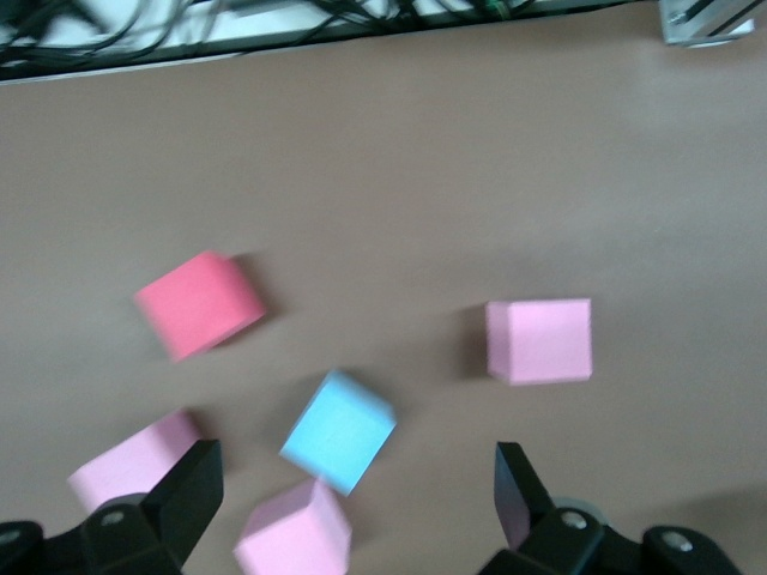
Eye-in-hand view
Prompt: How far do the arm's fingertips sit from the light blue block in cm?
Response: 18.8 cm, roughly.

